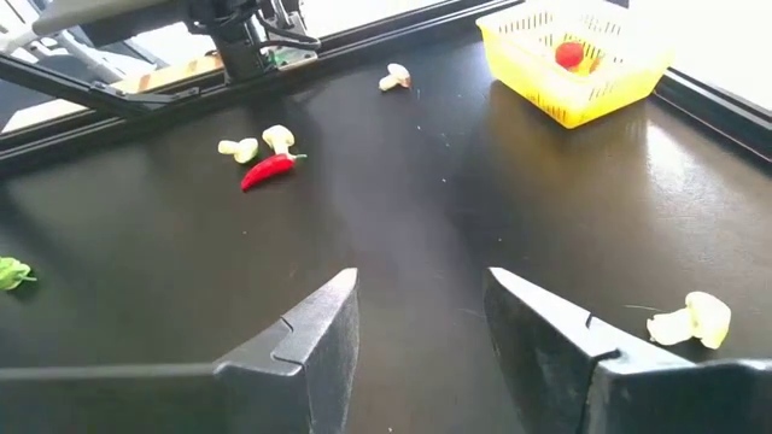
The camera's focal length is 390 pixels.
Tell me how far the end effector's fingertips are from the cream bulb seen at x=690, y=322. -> 17.9 cm
